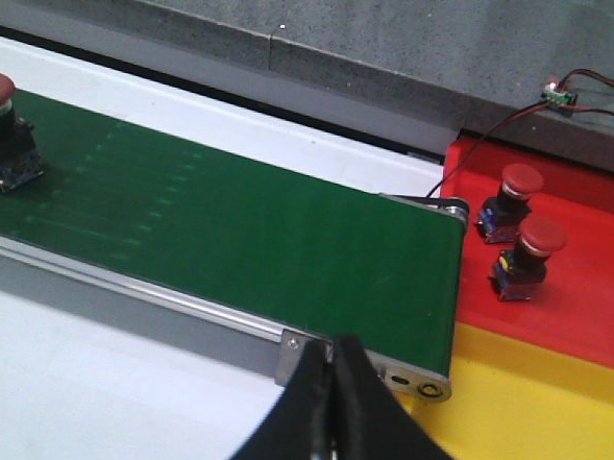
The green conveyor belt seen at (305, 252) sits 0.261 metres from the gripper's fingertips.
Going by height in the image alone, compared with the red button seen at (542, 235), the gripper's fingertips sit lower.
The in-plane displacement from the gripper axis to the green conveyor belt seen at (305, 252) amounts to 0.020 metres left and 0.071 metres down.
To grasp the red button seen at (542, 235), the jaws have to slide right.
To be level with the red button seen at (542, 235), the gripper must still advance 0.293 metres.
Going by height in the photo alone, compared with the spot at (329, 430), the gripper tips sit higher.
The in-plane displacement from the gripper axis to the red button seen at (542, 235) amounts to 0.168 metres right and 0.072 metres down.
